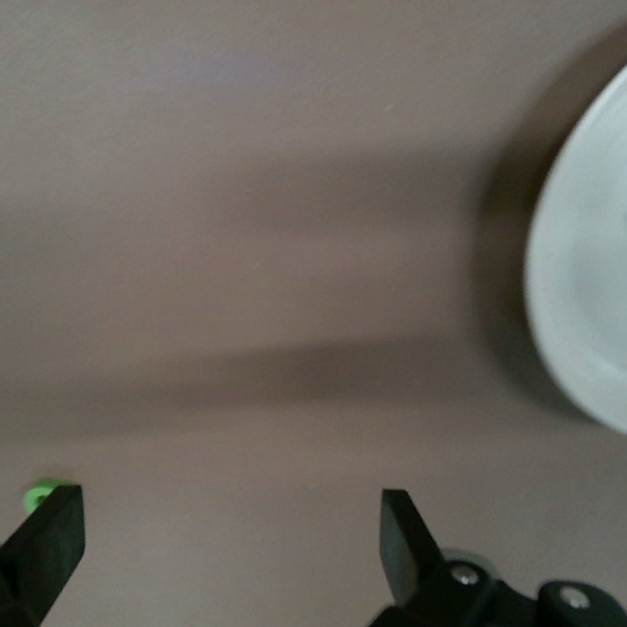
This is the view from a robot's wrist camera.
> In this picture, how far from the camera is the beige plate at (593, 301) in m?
about 0.230 m
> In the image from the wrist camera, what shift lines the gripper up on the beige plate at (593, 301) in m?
0.160 m to the right, 0.058 m up
